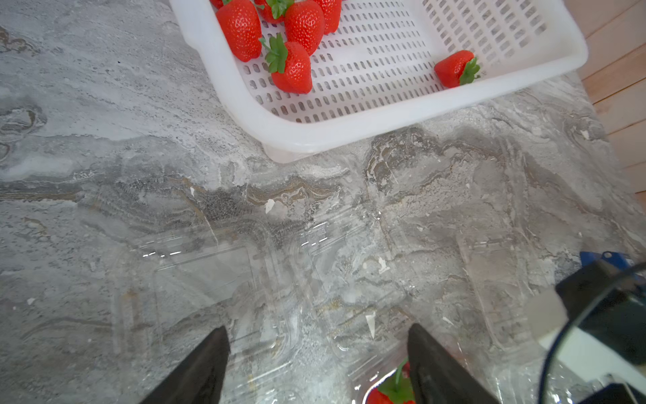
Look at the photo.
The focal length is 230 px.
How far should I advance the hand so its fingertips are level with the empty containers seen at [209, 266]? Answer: About 7 cm.
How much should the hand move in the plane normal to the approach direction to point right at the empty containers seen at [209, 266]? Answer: The gripper should go 8 cm left and 3 cm down.
